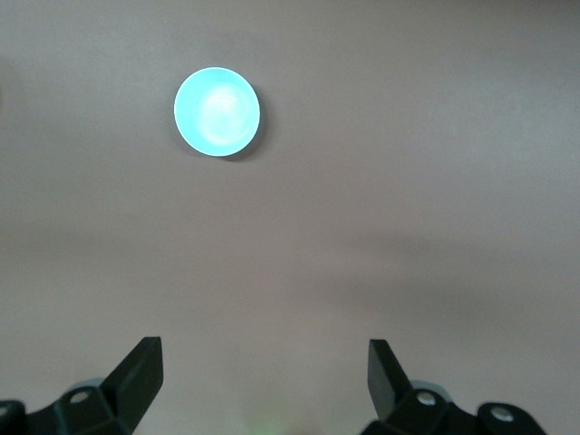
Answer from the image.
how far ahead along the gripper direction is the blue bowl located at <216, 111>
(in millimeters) 386 mm forward.
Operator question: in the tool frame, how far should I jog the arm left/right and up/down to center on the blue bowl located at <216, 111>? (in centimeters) Shift 10.0 cm to the left and 17.9 cm up.
